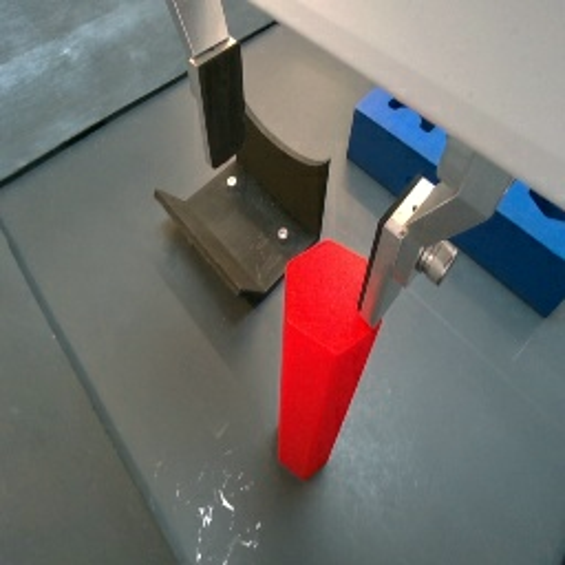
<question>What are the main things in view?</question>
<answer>A red block, a black holder, a blue block and two gripper fingers</answer>
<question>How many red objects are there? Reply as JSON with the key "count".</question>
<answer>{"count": 1}</answer>
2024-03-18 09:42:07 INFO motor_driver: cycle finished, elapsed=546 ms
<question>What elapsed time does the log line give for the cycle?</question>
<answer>The log line gives an elapsed time of 546 ms.</answer>
<question>Between pixel [36, 131] and the point at [321, 354], what's the distance? Measure in millimeters. Answer in JSON.</question>
<answer>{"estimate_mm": 409}</answer>
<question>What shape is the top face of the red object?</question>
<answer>A hexagon</answer>
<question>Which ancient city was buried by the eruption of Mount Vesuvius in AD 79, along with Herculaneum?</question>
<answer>Pompeii</answer>
